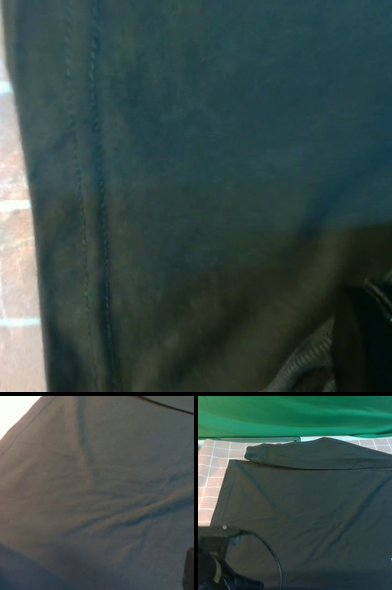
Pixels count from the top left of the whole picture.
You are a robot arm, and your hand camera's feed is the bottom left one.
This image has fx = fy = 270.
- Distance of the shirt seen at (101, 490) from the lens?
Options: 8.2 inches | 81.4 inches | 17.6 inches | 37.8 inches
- 17.6 inches
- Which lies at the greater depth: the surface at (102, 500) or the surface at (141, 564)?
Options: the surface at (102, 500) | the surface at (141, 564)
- the surface at (102, 500)
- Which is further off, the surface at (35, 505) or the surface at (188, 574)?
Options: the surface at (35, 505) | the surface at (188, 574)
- the surface at (35, 505)
